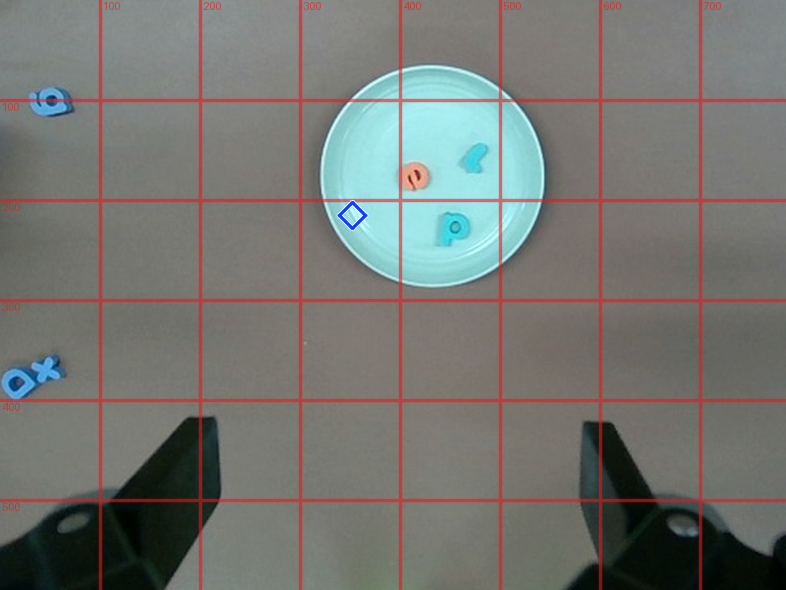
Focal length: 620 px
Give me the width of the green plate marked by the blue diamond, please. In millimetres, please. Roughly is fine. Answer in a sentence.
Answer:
The real width of the green plate marked by the blue diamond is roughly 199 millimetres.
